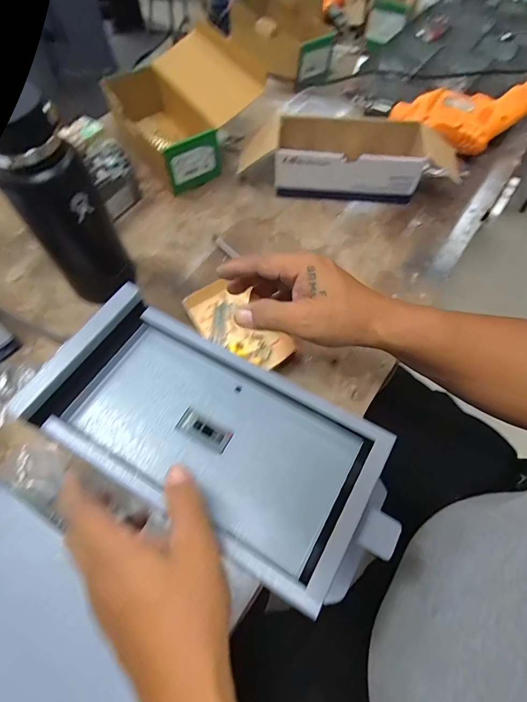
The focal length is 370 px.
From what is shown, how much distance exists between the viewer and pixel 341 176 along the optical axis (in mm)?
571

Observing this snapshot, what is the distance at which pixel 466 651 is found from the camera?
24.2 centimetres

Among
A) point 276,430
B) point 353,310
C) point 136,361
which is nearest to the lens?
point 353,310

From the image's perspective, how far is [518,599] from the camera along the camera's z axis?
9.08 inches

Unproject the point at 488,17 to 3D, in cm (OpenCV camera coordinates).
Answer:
(48.2, -71.5, 79.2)

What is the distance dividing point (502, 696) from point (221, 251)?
527 millimetres

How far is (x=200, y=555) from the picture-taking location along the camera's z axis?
0.810ft

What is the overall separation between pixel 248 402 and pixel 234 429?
1.15 inches

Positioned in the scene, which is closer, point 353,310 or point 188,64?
point 353,310

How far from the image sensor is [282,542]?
291 millimetres

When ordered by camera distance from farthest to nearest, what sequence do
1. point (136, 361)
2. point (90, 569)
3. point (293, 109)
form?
1. point (293, 109)
2. point (136, 361)
3. point (90, 569)

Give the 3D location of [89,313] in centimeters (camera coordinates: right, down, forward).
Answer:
(-23.7, -5.2, 50.6)

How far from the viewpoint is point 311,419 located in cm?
34.1

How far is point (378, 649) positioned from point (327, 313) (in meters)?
0.307

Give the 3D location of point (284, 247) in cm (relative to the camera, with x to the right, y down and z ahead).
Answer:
(3.1, -15.6, 55.5)

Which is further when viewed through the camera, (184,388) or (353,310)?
(184,388)

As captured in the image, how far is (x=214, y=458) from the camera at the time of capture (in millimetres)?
333

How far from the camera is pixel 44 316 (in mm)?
512

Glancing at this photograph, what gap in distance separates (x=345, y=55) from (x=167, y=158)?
1.950 ft

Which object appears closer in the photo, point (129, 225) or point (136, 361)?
point (136, 361)

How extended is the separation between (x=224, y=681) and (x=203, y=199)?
0.598m

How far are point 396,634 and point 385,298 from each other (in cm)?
29.0

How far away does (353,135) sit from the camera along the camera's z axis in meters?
0.598
